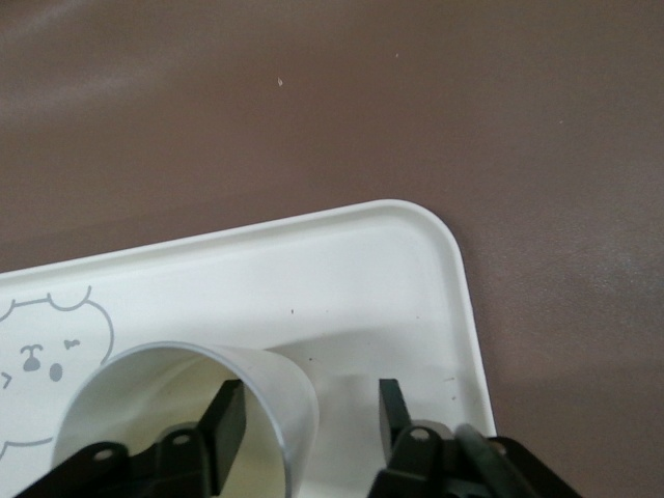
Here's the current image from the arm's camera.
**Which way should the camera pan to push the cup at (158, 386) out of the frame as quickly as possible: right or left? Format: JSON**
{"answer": "right"}

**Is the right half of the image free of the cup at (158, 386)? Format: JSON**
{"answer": "yes"}

